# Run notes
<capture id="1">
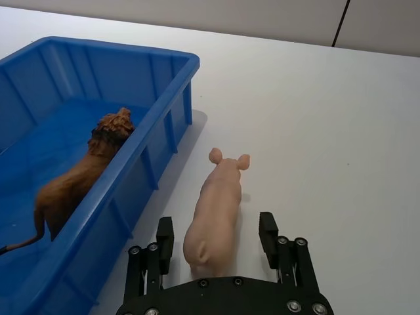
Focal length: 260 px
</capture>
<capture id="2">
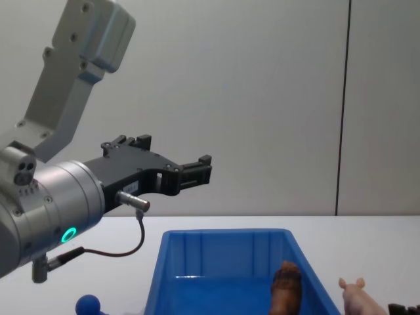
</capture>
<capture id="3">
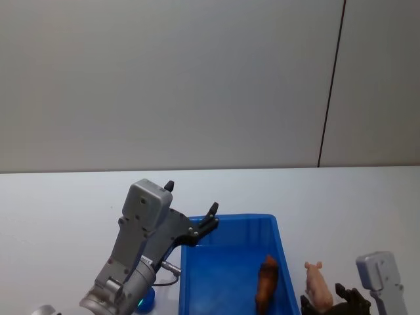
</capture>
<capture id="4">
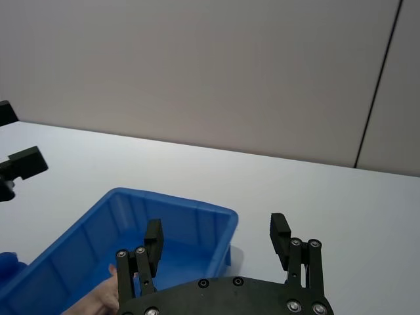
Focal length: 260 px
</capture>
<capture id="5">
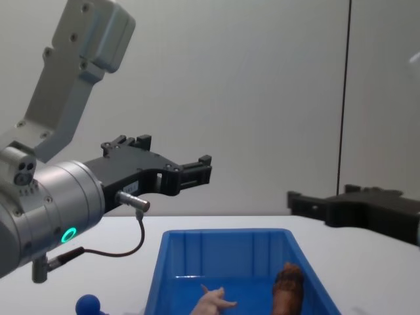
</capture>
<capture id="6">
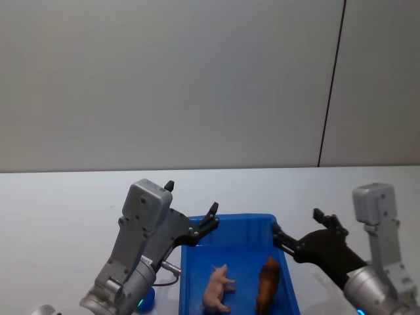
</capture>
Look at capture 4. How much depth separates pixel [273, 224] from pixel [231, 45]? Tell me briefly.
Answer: Roughly 12.0 inches.
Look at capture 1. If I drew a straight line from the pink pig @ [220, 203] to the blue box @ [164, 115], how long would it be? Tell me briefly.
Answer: It comes to 3.2 inches.
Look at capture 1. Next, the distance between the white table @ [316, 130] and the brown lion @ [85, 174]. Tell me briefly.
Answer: ~9.3 inches
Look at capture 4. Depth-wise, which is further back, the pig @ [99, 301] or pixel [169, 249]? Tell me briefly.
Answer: The farther one is pixel [169, 249].
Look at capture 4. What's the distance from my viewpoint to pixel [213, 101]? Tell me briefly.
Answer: It's 20.9 inches away.
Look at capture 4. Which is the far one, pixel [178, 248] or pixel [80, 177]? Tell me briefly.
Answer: That's pixel [80, 177].
